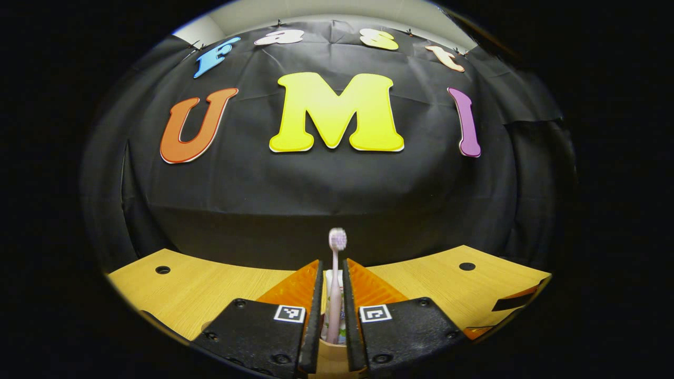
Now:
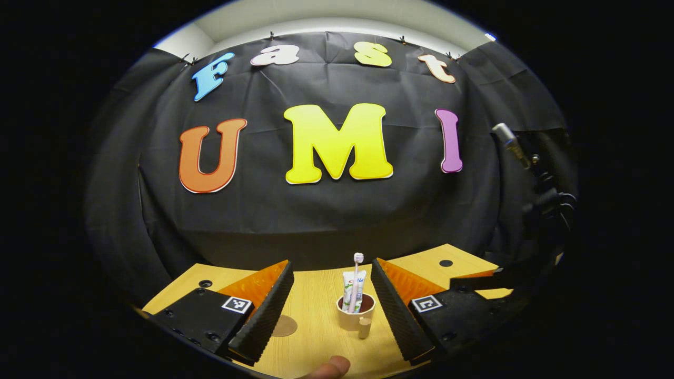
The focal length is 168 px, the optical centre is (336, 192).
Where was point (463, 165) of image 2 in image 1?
[481, 151]
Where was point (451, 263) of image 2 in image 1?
[473, 266]
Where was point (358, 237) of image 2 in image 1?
[357, 227]
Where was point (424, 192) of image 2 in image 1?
[440, 176]
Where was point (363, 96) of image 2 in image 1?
[368, 69]
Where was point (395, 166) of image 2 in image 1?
[406, 139]
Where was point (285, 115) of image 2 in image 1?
[279, 81]
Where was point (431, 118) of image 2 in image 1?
[444, 97]
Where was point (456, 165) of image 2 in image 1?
[475, 149]
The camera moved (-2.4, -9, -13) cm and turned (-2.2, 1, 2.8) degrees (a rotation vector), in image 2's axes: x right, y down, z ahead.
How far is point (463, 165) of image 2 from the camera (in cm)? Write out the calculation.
In image 1: (481, 151)
Lens distortion: too large to triangulate
Estimated depth ~ 58.8 cm
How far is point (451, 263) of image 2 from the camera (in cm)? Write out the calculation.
In image 1: (473, 266)
Lens distortion: too large to triangulate
Estimated depth ~ 46.5 cm
